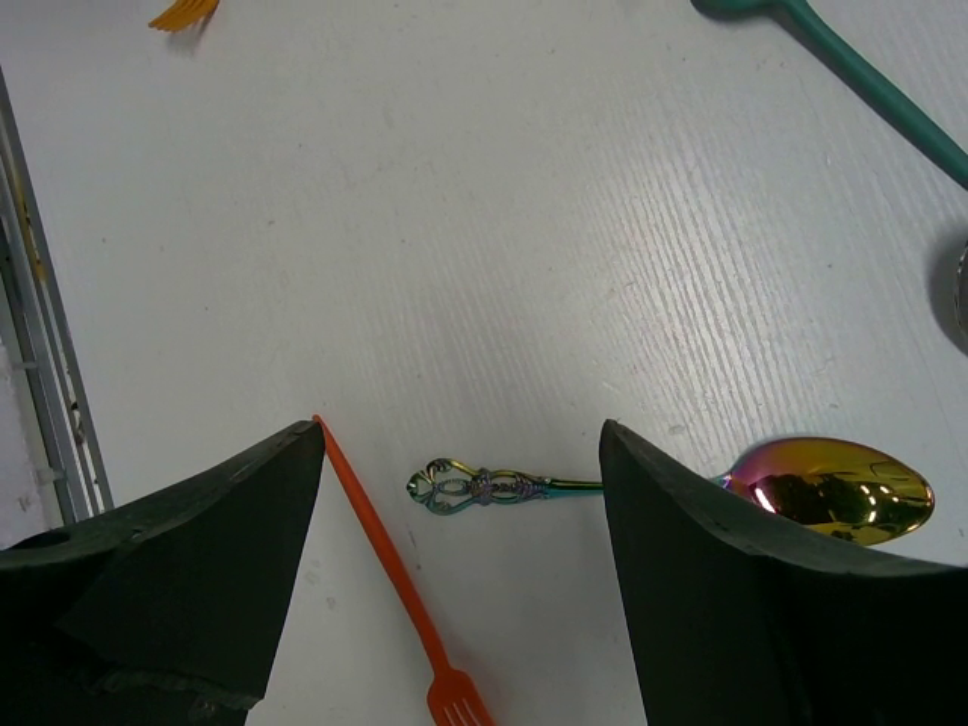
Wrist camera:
forward gripper travel left to the red fork @ (378, 552) = 28 mm
the red fork @ (378, 552) lateral side vs the fingertips = Left
Euclidean distance to the iridescent spoon @ (825, 487) from fingertips = 153 mm
